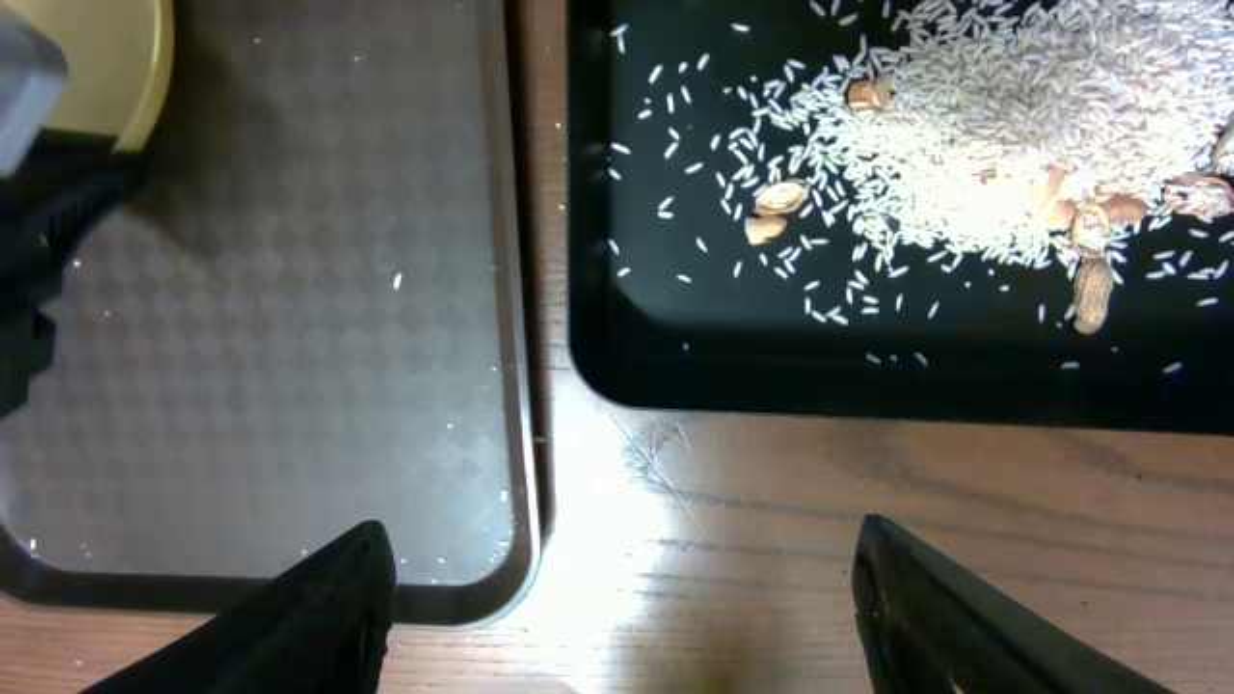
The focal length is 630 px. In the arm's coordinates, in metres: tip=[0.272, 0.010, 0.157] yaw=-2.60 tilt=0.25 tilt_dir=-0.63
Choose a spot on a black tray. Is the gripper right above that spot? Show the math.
Black tray: at (714, 344)
Spot straight below the gripper: (652, 347)
Error right in the picture ~ 0.026 m
Error up in the picture ~ 0.002 m
Picture right, in the arm's axes = (cos(yaw), sin(yaw)) = (cos(-2.60), sin(-2.60)) = (-0.857, -0.516)
Picture up, in the arm's axes = (-sin(yaw), cos(yaw)) = (0.516, -0.857)
Move = error right * picture right + error up * picture up = 0.026 * (-0.857, -0.516) + 0.002 * (0.516, -0.857) = (-0.021, -0.015) m
New position = tip + move = (0.272, 0.010) + (-0.021, -0.015) = (0.251, -0.005) m
Distance to move = sqrt((-0.021)**2 + (-0.015)**2) = 0.026 m
Lined up (within 0.02 m)? 0.026 >= 0.02, so no
